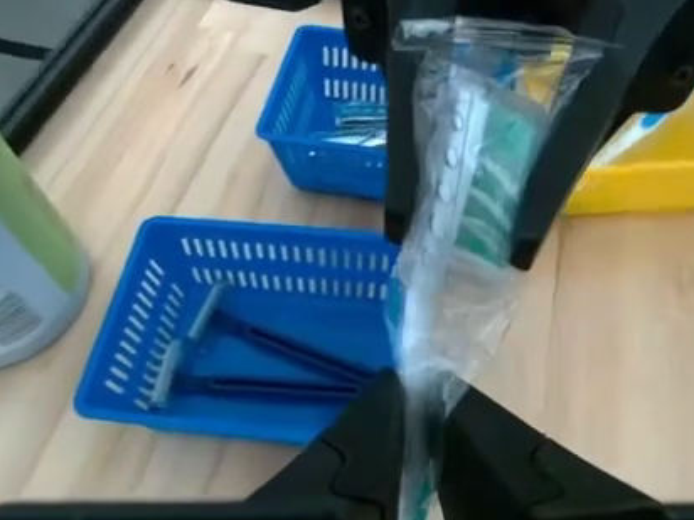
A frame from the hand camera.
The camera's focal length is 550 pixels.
### Give the along-axis distance from the fingertip plane to the blue bin at [325, 78]. Use millimeters.
335 millimetres.

### Gripper-to-blue bin at [325, 78] alignment offset, please. Use millimeters.
41 millimetres left, 76 millimetres up.

